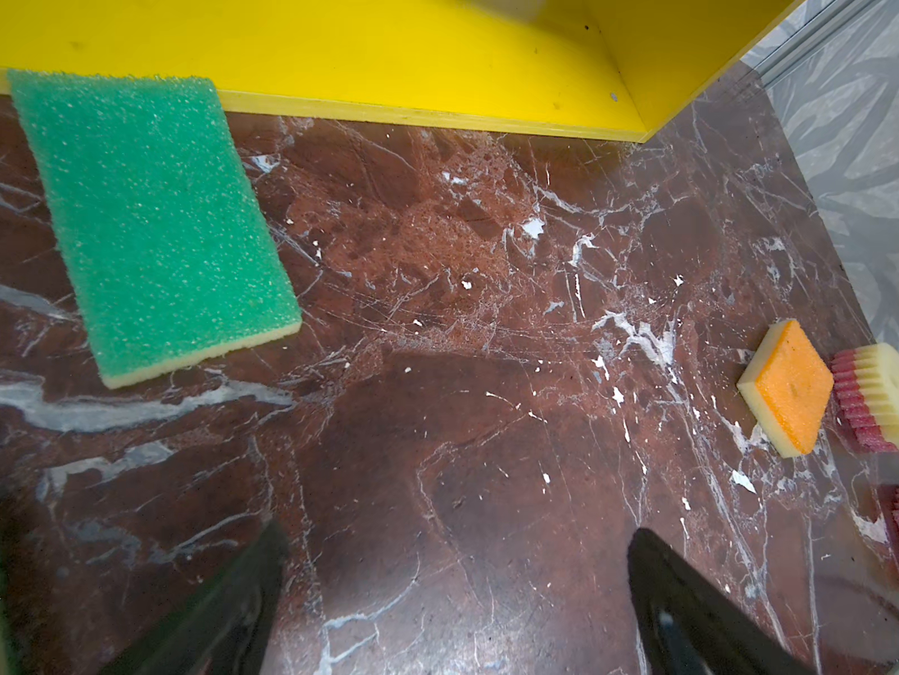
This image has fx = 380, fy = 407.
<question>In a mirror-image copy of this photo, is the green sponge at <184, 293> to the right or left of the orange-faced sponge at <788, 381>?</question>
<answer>Right</answer>
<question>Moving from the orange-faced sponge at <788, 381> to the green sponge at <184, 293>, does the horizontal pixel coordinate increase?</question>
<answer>No</answer>
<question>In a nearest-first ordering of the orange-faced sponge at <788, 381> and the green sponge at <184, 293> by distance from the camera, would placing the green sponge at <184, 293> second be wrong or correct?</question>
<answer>Wrong</answer>
